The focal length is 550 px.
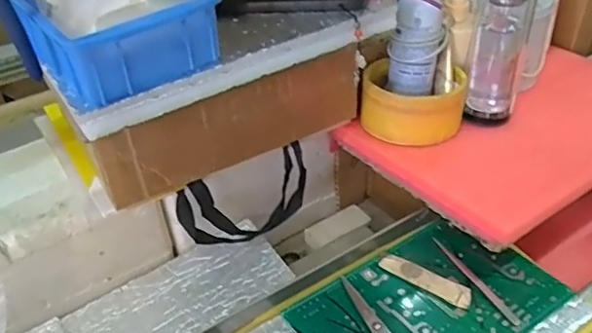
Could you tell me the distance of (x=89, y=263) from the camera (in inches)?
23.72

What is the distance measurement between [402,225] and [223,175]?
221 mm

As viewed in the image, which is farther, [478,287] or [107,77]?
[478,287]

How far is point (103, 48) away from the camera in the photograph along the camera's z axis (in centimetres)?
39.6

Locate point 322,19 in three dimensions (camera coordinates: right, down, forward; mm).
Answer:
(26, -143, 535)

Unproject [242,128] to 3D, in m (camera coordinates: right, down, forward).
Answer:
(-0.055, -0.040, 0.571)

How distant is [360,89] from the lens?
650mm

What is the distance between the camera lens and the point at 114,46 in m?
0.399

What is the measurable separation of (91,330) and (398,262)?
0.344 metres

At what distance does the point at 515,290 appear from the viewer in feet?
1.767

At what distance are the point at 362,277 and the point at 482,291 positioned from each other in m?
0.118

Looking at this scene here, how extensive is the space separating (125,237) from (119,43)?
0.910ft

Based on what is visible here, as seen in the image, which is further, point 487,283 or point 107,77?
point 487,283

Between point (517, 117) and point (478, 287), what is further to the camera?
point (517, 117)

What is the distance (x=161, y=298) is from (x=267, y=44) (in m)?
0.319

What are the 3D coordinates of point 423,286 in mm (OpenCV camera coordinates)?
(127, 120, 547)

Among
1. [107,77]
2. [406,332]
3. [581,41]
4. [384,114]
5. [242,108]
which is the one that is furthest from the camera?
[581,41]

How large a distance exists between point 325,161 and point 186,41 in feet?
1.126

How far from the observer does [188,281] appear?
2.094ft

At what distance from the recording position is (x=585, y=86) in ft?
2.344

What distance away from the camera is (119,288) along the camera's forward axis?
2.091 ft

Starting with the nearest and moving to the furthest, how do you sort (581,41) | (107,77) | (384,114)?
(107,77), (384,114), (581,41)

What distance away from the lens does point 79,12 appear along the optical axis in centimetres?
43.6
